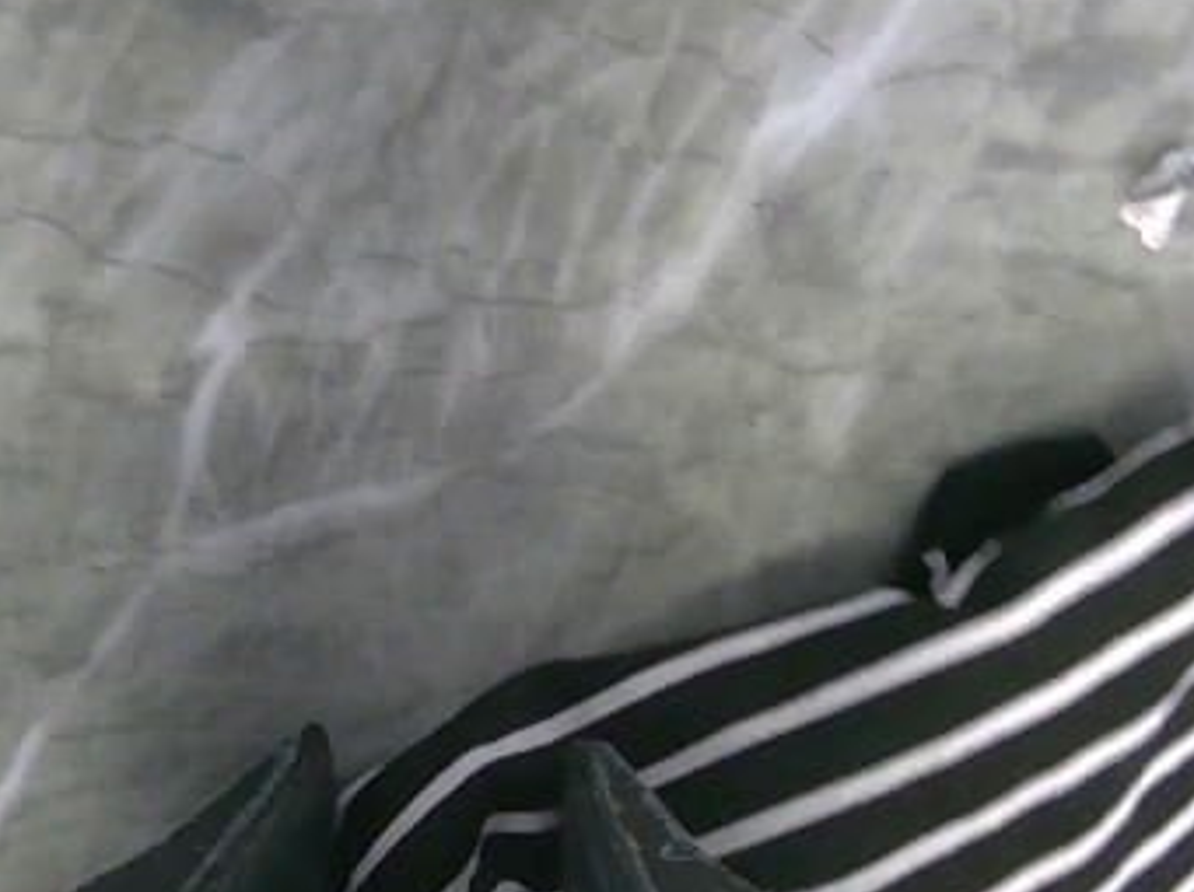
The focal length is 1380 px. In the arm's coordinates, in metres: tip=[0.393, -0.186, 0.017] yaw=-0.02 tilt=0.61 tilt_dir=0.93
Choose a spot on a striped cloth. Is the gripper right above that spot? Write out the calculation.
Striped cloth: at (1139, 778)
Spot straight below the gripper: (419, 739)
Error right in the picture ≈ 0.093 m
Error up in the picture ≈ -0.016 m
Picture right, in the arm's axes = (cos(yaw), sin(yaw)) = (cos(-0.02), sin(-0.02)) = (1.000, -0.020)
Picture up, in the arm's axes = (-sin(yaw), cos(yaw)) = (0.020, 1.000)
Move = error right × picture right + error up × picture up = 0.093 × (1.000, -0.020) + (-0.016) × (0.020, 1.000) = (0.093, -0.018) m
Target = tip + move = (0.393, -0.186) + (0.093, -0.018) = (0.486, -0.204) m
Length of the move = √(0.093² + (-0.018)²) = 0.095 m
Lined up (within 0.02 m)? 0.095 ≥ 0.02, so no
